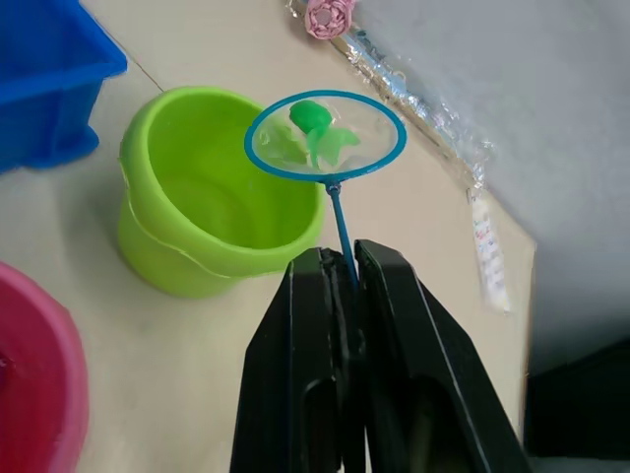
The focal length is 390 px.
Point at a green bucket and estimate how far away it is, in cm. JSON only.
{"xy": [220, 219], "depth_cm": 29.2}
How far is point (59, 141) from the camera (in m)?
0.24
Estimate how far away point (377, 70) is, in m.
0.58
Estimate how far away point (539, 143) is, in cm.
63.3
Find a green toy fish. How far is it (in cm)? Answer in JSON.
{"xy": [325, 140], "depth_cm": 19.3}
